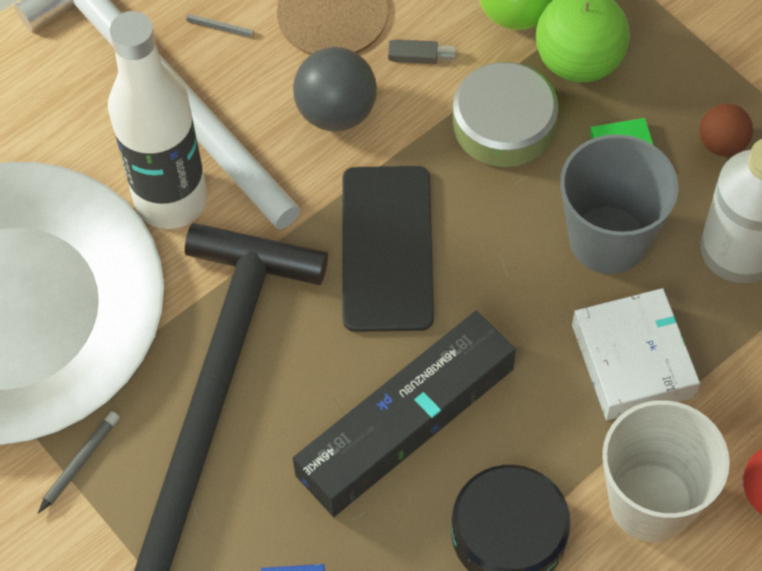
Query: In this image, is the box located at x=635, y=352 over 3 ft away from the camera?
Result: Yes
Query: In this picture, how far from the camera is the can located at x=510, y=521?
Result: 4.2 ft
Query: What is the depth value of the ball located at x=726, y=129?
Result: 4.7 ft
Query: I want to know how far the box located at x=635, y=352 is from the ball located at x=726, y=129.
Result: 0.7 ft
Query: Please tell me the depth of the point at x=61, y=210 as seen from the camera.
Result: 4.7 ft
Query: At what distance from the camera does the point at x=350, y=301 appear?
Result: 4.6 ft
